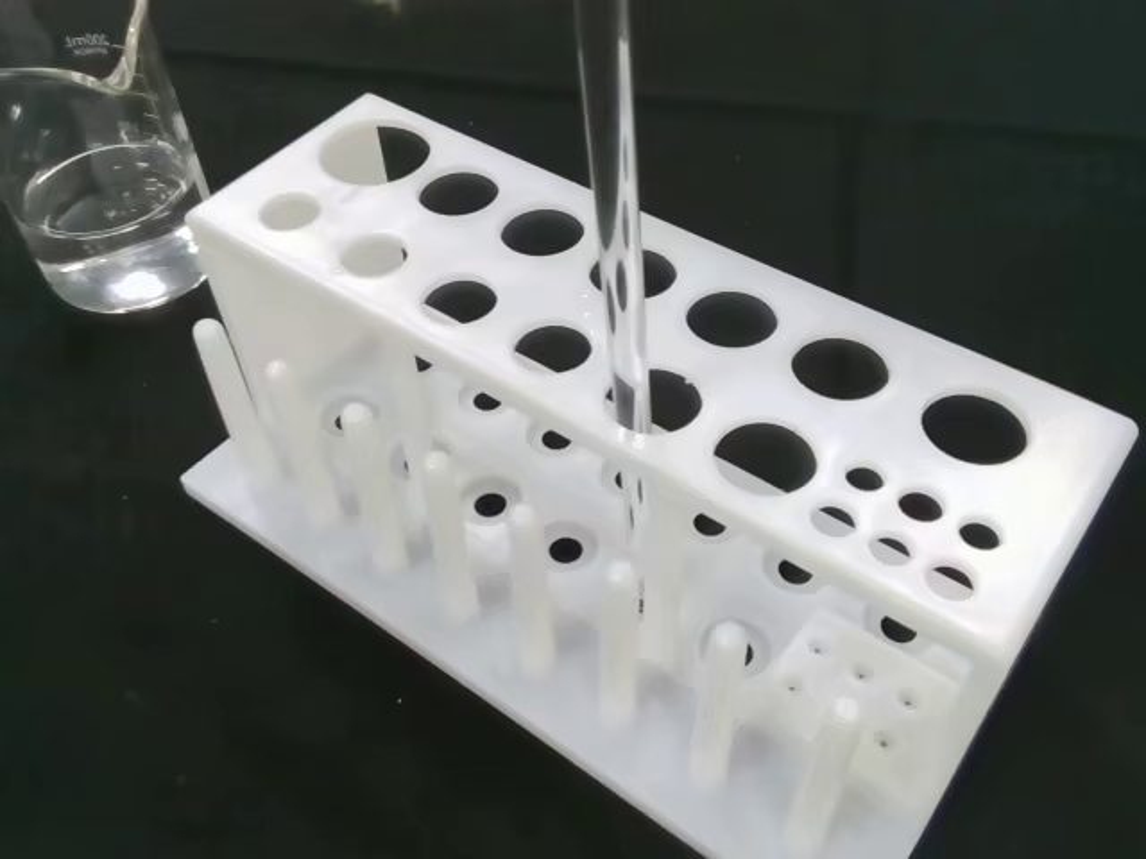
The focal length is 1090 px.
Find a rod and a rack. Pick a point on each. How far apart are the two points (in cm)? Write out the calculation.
Rod: pixel (616, 231), depth ≈ 19.0 cm
Rack: pixel (590, 503), depth ≈ 32.8 cm
Gap in the image plane ≈ 5.7 cm
Depth gap = 32.8 - 19.0 = 13.8 cm
Straight-line distance = √(gap in the image plane² + depth gap²) = √(5.7² + 13.8²) = 14.9 cm
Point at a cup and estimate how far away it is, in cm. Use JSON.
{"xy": [92, 170], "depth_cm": 35.7}
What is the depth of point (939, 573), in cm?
21.0
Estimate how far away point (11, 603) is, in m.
0.317
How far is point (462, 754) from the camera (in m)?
0.283
